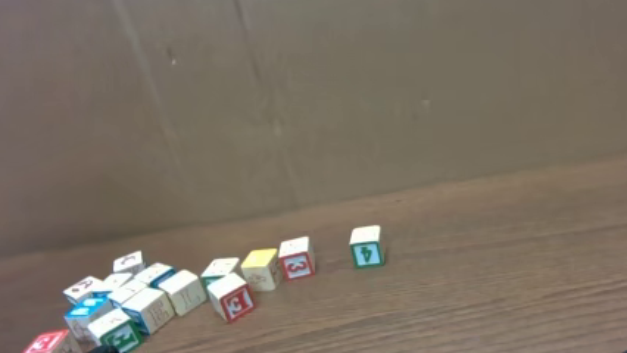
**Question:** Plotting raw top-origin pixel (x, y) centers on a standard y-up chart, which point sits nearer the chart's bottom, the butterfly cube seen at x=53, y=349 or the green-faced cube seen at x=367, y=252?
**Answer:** the green-faced cube

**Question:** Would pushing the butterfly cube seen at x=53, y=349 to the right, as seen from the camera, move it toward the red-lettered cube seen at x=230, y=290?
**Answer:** yes

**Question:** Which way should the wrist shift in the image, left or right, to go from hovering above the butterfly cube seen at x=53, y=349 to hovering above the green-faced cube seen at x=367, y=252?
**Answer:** right

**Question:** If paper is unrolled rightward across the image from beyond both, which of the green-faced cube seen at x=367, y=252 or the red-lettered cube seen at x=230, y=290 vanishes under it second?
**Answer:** the green-faced cube

